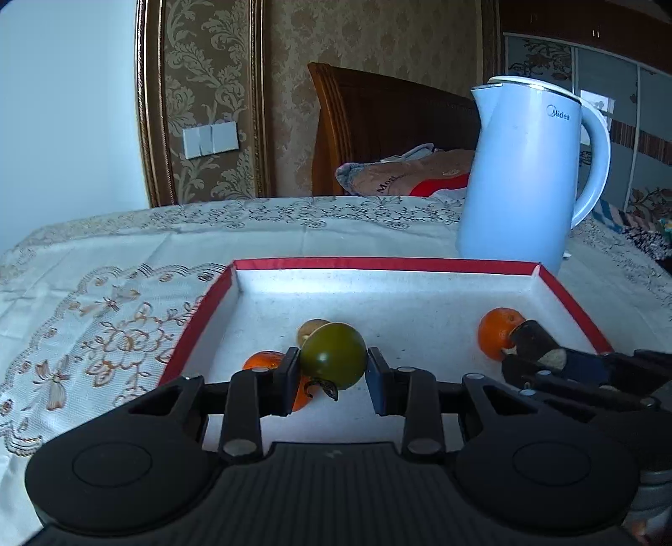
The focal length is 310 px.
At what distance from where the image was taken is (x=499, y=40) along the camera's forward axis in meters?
2.173

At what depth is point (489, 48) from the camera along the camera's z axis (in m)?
1.978

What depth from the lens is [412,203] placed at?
1.814ft

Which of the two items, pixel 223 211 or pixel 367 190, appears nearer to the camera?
pixel 223 211

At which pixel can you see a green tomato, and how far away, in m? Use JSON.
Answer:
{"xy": [333, 355], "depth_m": 0.142}

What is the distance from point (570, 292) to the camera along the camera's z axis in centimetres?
30.3

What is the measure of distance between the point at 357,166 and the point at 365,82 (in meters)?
0.416

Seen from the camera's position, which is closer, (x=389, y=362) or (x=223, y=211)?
(x=389, y=362)

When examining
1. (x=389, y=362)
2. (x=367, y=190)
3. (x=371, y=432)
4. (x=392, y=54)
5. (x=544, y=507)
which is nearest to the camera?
(x=544, y=507)

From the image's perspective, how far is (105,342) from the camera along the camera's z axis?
9.07 inches

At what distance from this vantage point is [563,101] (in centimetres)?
22.7

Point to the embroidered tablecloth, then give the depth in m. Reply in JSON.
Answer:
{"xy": [105, 303], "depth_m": 0.282}

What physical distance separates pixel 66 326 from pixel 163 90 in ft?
2.365

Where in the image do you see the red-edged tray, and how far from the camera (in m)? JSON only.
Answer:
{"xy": [387, 266], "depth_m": 0.290}

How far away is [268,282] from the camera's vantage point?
293mm

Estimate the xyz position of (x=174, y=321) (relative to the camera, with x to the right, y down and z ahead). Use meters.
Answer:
(-0.146, 0.038, 0.263)

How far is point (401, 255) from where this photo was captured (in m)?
0.375

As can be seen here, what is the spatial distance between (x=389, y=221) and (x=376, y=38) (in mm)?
1271

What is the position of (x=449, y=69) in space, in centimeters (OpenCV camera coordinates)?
(79.7, -143.6, 169.4)

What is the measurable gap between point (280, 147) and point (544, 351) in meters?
1.102
